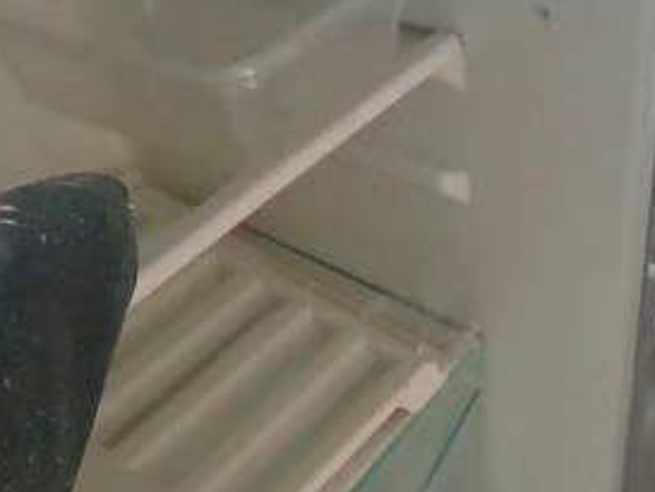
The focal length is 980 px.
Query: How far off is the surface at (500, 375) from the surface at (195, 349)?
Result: about 0.162 m
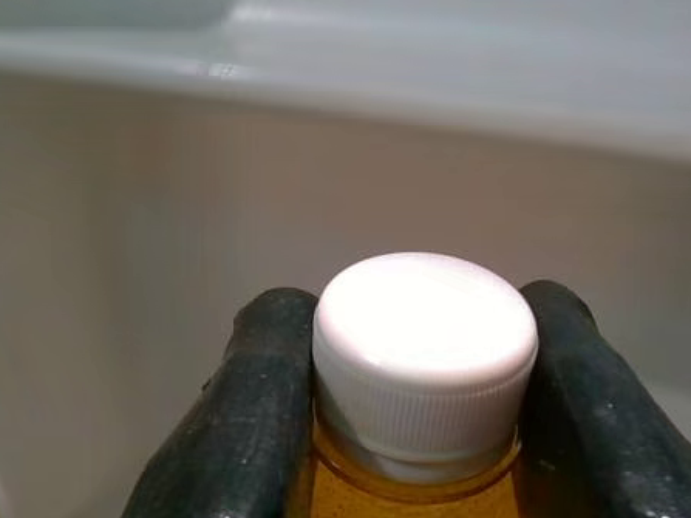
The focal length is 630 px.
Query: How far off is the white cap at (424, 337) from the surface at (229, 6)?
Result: about 0.178 m
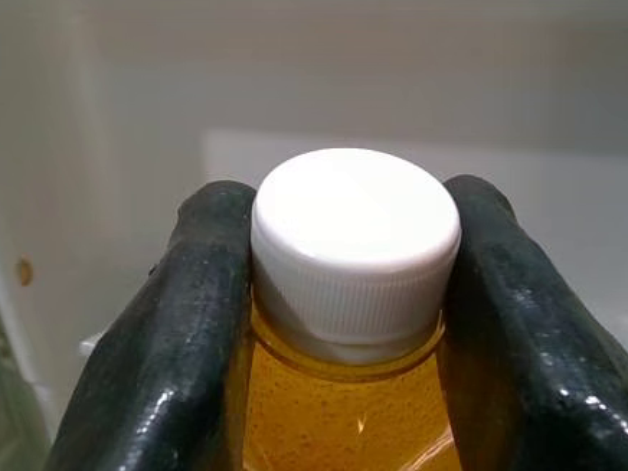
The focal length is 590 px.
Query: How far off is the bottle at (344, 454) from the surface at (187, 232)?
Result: about 0.044 m
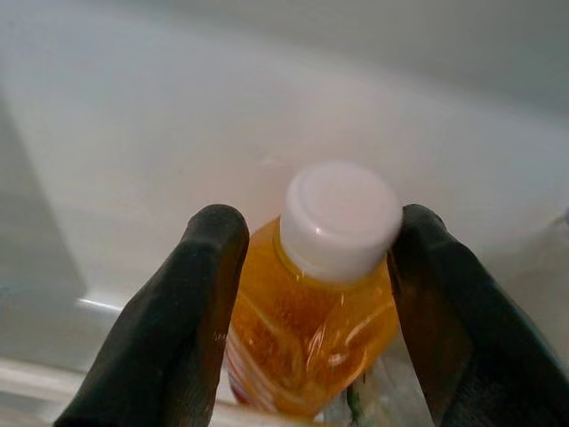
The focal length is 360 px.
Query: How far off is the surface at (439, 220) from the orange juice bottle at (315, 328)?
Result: about 0.044 m
